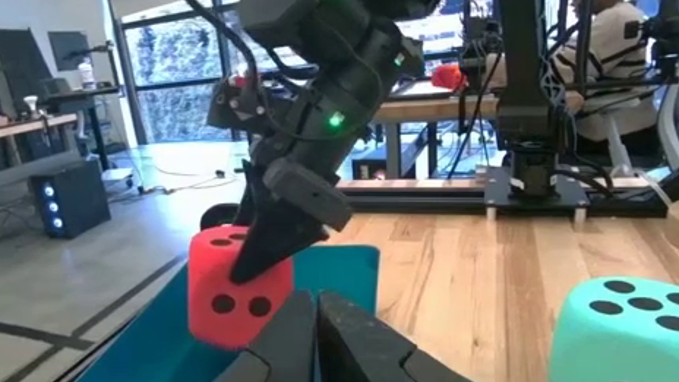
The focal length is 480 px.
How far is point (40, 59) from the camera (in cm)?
385.7
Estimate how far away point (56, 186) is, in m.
3.377
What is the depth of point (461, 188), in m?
0.735
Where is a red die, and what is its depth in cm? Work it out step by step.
Pixel: (231, 309)
Edges: (190, 286), (293, 289)
Size in pixels = √((293 − 190)² + (289 − 286)²) = 103 px
True size ≈ 7.7 cm
Distance = focal length × true size / size in pixels = 480 × 7.7 / 103 = 35.9 cm
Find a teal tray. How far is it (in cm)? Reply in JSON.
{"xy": [157, 366], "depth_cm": 39.7}
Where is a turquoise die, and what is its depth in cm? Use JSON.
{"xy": [644, 331], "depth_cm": 26.3}
